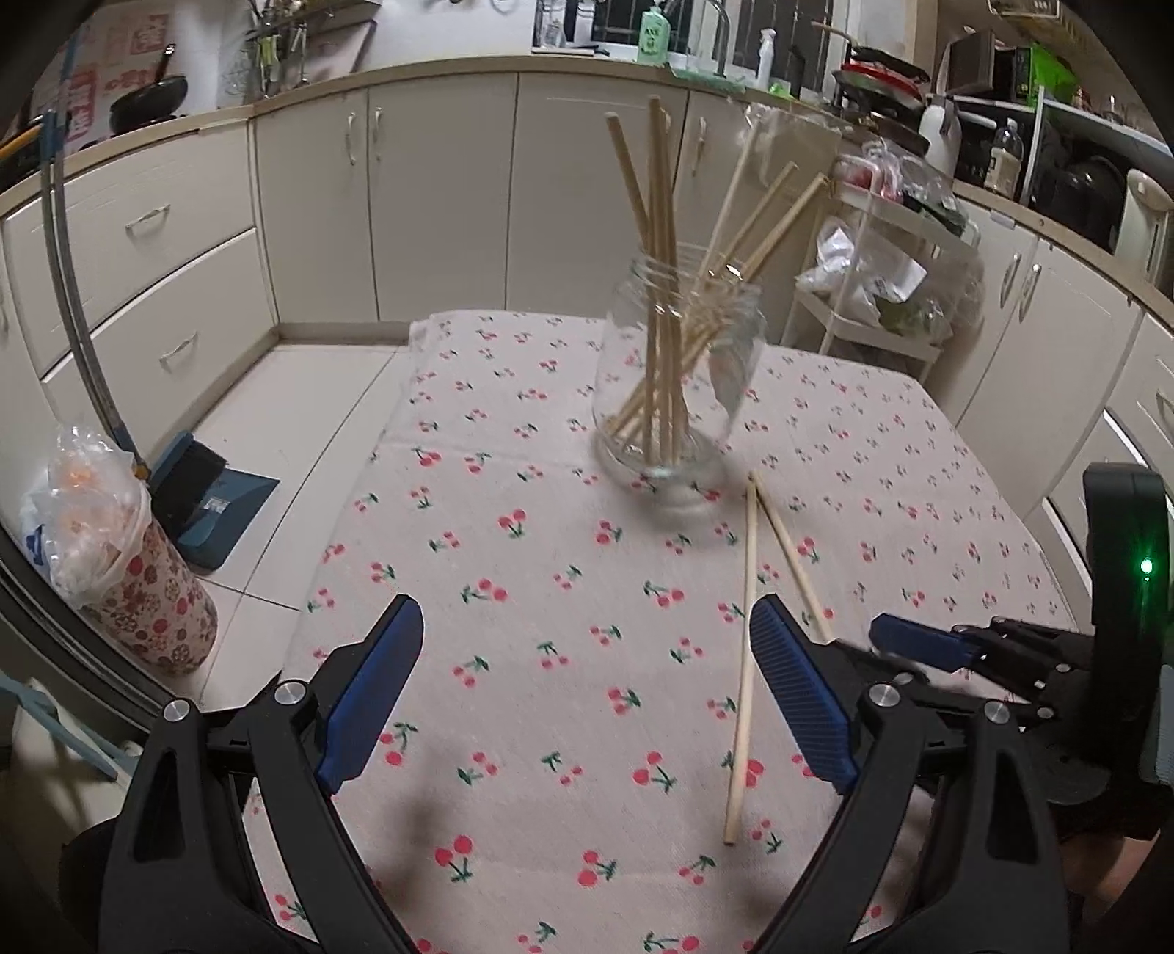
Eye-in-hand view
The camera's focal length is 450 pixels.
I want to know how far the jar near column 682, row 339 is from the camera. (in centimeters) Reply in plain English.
The distance from the camera to the jar near column 682, row 339 is 20.8 cm.

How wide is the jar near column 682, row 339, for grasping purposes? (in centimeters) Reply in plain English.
For the jar near column 682, row 339, the width is 8.0 cm.

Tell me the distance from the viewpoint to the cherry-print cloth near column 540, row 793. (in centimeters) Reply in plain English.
The depth of the cherry-print cloth near column 540, row 793 is 12.7 cm.

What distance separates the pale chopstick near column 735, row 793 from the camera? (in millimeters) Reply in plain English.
The camera is separated from the pale chopstick near column 735, row 793 by 131 mm.

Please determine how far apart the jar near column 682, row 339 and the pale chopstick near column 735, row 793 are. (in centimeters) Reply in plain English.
The segment joining the jar near column 682, row 339 and the pale chopstick near column 735, row 793 has a length of 19.9 cm.

